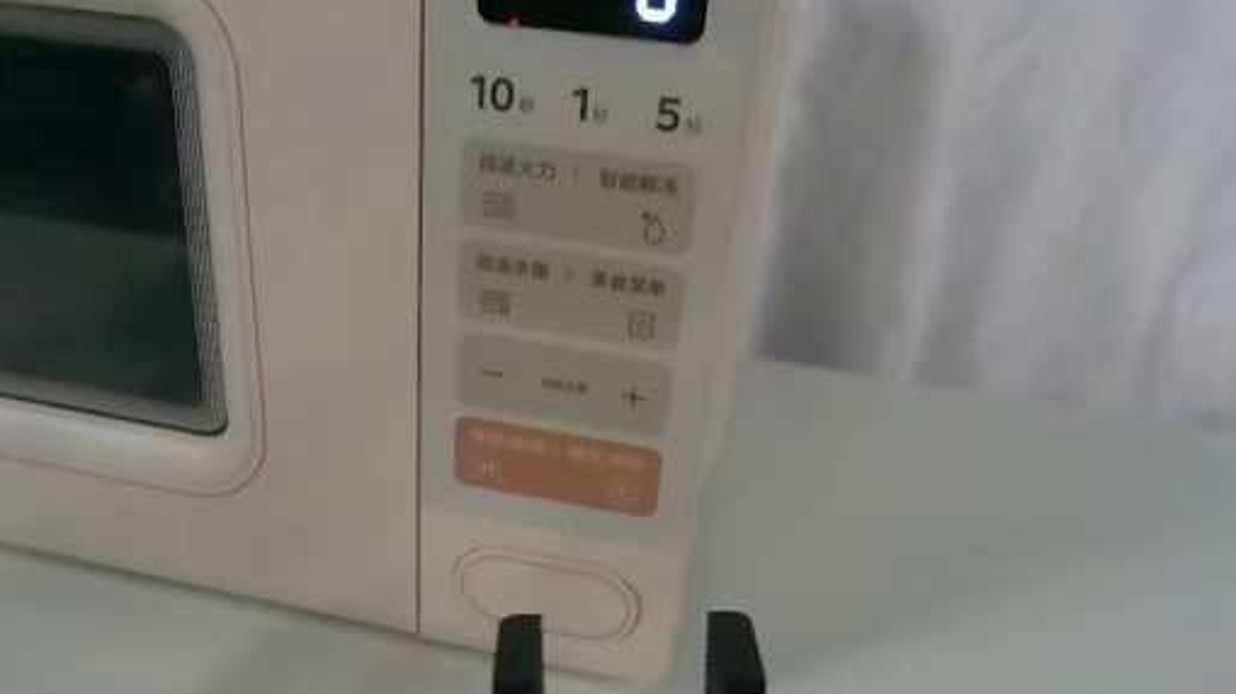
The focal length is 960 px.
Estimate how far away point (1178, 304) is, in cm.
55.5
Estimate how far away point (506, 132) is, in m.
0.233
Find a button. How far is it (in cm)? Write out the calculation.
Position in the image: (545, 382)
Endpoints: (460, 367), (669, 402)
Size in pixels = √((669 − 460)² + (402 − 367)²) = 212 px
Physical size ≈ 5.8 cm
Distance from the camera = focal length × physical size / size in pixels = 960 × 5.8 / 212 = 26.3 cm
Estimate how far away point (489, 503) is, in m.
0.280
